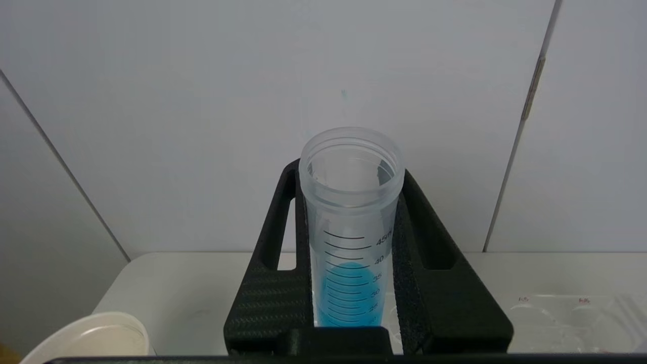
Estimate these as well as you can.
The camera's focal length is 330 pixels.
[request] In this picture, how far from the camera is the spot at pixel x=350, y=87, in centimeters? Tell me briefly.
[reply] The estimated depth of the spot at pixel x=350, y=87 from the camera is 23.8 centimeters.
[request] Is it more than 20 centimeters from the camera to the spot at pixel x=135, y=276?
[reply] yes
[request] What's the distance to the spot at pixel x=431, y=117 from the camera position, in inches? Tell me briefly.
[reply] The spot at pixel x=431, y=117 lies at roughly 9.7 inches from the camera.
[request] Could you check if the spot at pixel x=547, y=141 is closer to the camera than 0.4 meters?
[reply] yes
